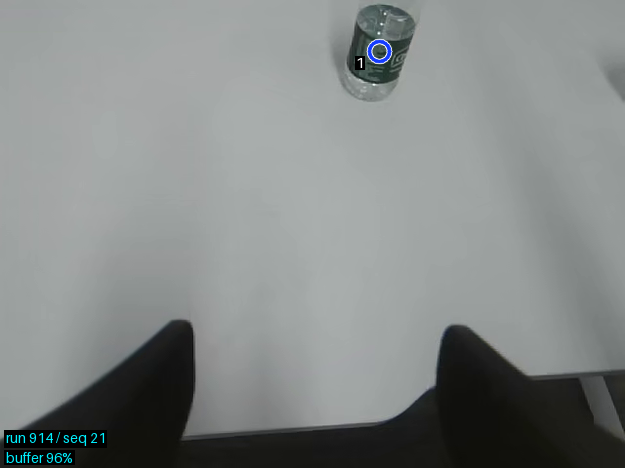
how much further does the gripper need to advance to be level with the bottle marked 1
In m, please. Roughly 0.388 m.
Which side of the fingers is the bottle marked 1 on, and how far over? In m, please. Right 0.059 m.
